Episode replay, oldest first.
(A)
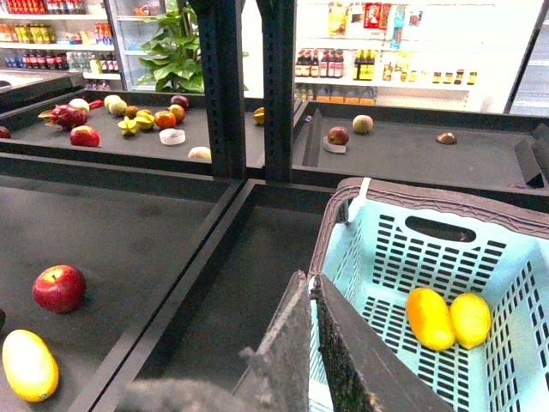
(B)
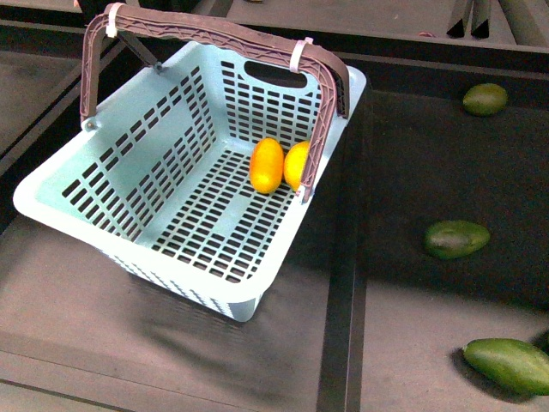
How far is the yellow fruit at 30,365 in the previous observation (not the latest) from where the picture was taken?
The depth of the yellow fruit at 30,365 in the previous observation (not the latest) is 48.7 cm.

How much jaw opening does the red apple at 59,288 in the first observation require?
To fit around the red apple at 59,288 in the first observation, the fingers should spread 8.3 cm.

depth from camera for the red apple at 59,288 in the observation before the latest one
The red apple at 59,288 in the observation before the latest one has a depth from the camera of 59.3 cm.

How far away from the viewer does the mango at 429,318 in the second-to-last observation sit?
Along the camera's viewing axis, the mango at 429,318 in the second-to-last observation is 53.7 cm out.

